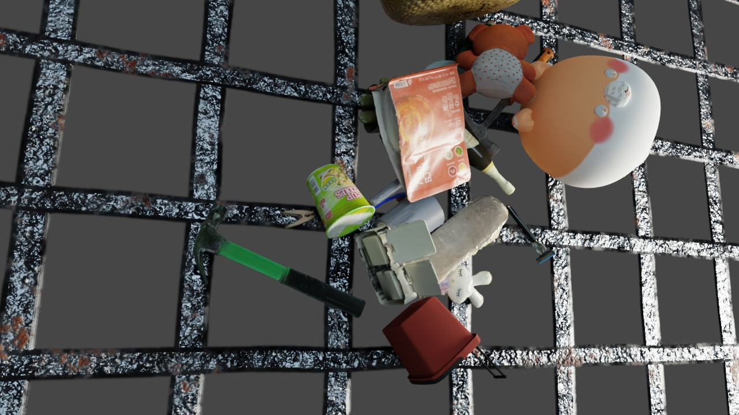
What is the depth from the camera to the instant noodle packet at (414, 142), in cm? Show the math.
Edge pixels: (412, 74), (441, 192)
True span across the line of sight ≈ 22.3 cm
Span in the image = √((441 − 412)² + (192 − 74)²) = 122 px
Focal length ≈ 530 px
Depth = focal length × true span / span in the image = 530 × 22.3 / 122 = 96.9 cm
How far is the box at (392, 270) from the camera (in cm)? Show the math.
Edge pixels: (384, 225), (406, 304)
True span across the line of sight ≈ 14.3 cm
Span in the image = √((406 − 384)² + (304 − 225)²) = 82 px
Depth = focal length × true span / span in the image = 530 × 14.3 / 82 = 92.4 cm
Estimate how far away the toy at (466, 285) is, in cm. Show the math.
Edge pixels: (441, 285), (483, 298)
True span across the line of sight ≈ 8.7 cm
Span in the image = √((483 − 441)² + (298 − 285)²) = 44 px
Depth = focal length × true span / span in the image = 530 × 8.7 / 44 = 104.8 cm
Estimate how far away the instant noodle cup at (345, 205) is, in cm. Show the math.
Edge pixels: (327, 164), (354, 231)
True span across the line of sight ≈ 12.8 cm
Span in the image = √((354 − 327)² + (231 − 164)²) = 72 px
Depth = focal length × true span / span in the image = 530 × 12.8 / 72 = 94.2 cm
